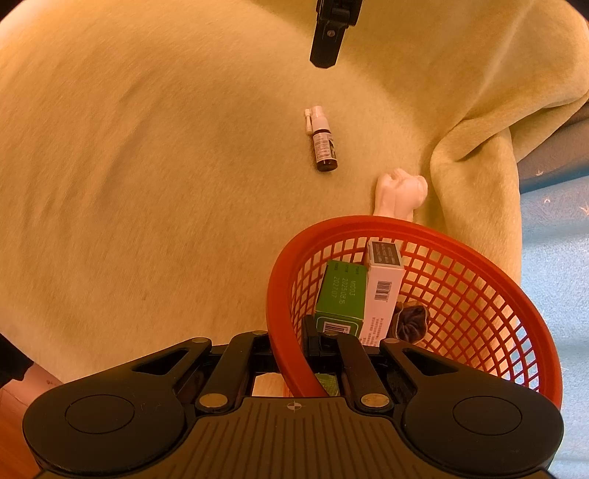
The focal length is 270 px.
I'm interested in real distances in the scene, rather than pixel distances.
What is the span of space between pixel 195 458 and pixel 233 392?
0.074ft

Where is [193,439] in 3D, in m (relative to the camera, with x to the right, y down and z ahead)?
(-0.020, 0.037, 0.042)

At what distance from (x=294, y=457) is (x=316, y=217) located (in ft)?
0.75

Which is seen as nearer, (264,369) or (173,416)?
(173,416)

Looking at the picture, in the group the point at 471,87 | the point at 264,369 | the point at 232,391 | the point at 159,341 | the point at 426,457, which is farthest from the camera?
the point at 471,87

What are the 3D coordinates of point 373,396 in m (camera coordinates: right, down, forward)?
(0.020, 0.035, 0.057)

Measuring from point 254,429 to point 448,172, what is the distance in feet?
1.50

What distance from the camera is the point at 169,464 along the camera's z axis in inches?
1.35

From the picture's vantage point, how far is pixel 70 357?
0.15 m

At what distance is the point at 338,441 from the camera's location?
4.3 centimetres

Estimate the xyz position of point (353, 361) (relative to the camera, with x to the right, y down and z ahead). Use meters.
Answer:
(0.019, 0.032, 0.074)

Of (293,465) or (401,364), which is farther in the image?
(401,364)

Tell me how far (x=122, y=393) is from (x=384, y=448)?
0.06m

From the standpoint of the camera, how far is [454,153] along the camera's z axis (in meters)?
0.39

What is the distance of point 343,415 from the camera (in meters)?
0.05

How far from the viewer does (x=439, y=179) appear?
364 millimetres

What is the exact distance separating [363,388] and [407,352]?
0.03 meters

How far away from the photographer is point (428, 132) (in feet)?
1.24

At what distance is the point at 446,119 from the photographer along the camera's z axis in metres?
0.36

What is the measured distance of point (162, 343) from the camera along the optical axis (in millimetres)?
191

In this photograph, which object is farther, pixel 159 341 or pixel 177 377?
pixel 159 341

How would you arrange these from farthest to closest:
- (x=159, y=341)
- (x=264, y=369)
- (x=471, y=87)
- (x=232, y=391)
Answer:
(x=471, y=87) > (x=159, y=341) > (x=264, y=369) > (x=232, y=391)
